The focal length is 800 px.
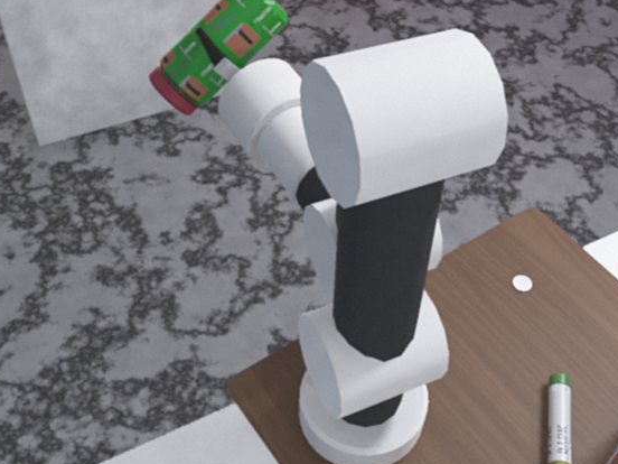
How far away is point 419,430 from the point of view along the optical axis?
654 millimetres

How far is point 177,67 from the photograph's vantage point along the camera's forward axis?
774mm

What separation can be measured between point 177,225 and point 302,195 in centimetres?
111.0

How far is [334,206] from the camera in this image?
2.061 feet

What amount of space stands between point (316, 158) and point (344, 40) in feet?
5.945

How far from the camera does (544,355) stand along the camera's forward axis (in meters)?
0.731

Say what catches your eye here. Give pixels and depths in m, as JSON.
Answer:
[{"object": "jar", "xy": [230, 33], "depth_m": 0.763}, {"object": "marker", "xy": [559, 430], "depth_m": 0.661}]

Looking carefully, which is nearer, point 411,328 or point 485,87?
point 485,87

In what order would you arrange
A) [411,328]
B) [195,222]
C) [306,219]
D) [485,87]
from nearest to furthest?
[485,87], [411,328], [306,219], [195,222]

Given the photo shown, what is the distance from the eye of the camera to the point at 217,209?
5.855 ft

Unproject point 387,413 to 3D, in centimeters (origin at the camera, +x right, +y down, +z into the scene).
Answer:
(6.3, 14.4, 63.6)

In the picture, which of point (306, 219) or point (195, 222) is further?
point (195, 222)

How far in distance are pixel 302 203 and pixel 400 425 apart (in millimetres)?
199

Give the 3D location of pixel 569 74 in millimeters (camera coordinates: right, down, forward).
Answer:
(716, -434, 2147)

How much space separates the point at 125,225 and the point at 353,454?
3.957ft

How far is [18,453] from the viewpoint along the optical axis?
140.8 centimetres

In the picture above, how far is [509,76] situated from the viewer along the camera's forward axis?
6.989 feet

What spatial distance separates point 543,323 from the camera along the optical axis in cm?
75.5
